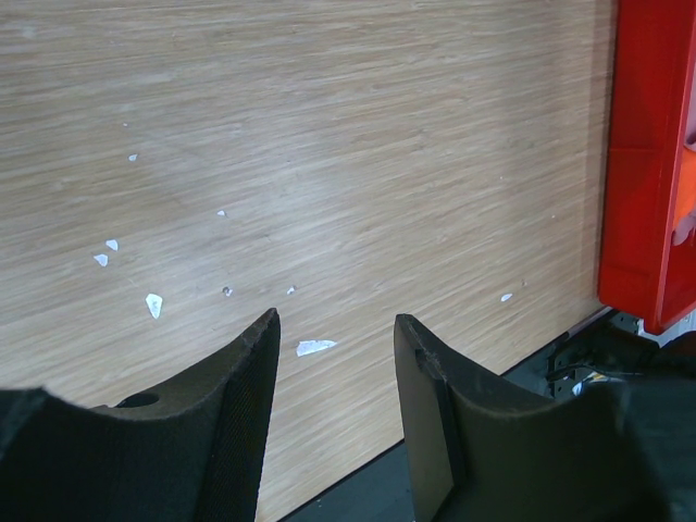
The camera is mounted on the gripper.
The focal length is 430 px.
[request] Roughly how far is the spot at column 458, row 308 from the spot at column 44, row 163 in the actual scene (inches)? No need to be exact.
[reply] 14
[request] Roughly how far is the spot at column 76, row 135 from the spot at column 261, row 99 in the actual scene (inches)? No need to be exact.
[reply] 4
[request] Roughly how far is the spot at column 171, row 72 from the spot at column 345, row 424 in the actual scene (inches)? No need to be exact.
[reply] 12
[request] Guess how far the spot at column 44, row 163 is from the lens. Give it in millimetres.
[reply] 221
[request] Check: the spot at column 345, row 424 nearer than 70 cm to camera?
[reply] yes
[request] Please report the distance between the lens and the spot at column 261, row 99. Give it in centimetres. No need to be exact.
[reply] 27
